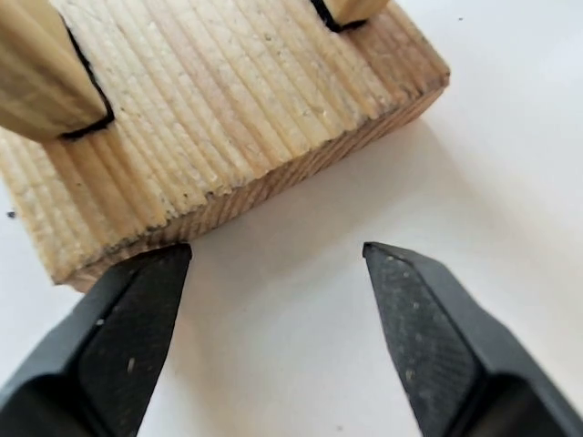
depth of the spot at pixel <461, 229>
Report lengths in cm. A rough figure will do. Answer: 12 cm.
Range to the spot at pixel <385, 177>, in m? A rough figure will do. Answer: 0.12 m.
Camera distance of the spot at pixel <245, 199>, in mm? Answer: 97 mm.
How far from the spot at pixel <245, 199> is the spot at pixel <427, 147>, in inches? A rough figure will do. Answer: 4 in.
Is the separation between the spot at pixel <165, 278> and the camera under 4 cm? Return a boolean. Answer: False
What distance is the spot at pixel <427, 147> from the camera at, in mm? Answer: 128 mm.
